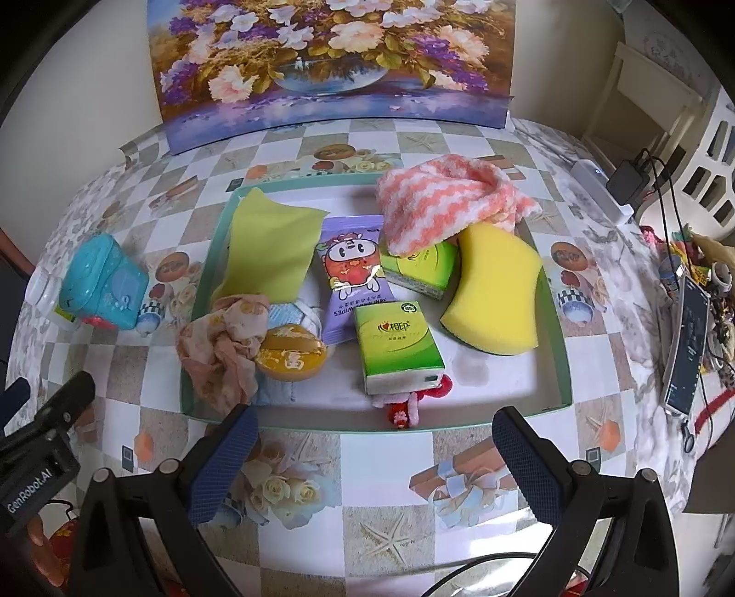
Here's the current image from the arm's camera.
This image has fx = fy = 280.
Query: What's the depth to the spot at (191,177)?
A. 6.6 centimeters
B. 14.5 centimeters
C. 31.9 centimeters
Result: C
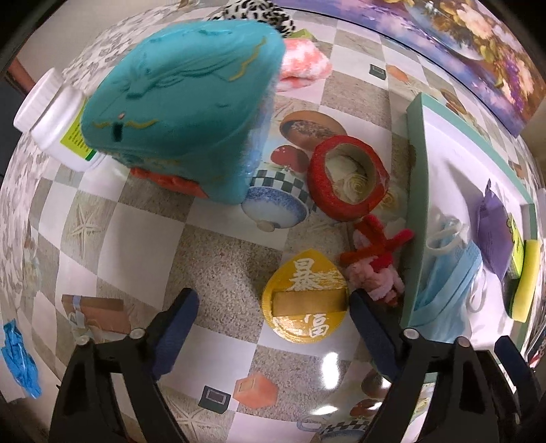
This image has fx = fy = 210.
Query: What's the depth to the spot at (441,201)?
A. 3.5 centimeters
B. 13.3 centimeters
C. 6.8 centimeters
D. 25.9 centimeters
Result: B
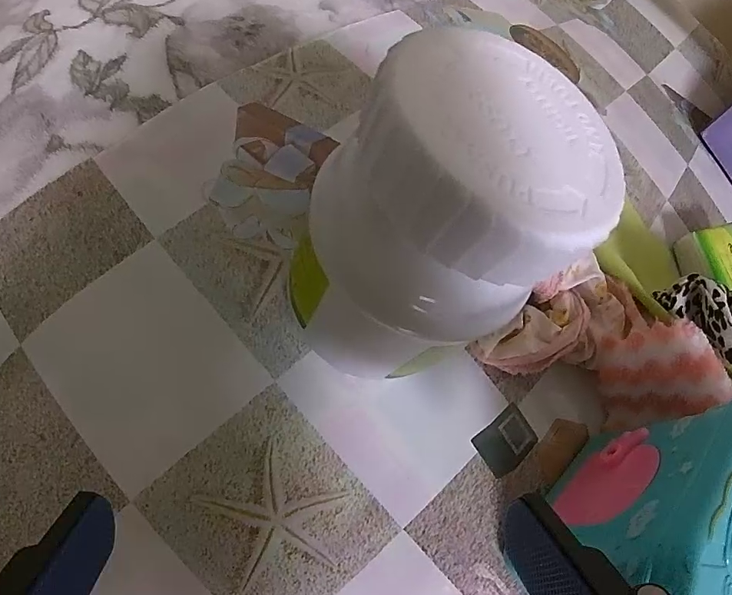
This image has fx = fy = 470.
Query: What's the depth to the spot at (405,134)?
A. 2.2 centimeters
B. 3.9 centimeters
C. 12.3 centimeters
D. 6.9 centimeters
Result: D
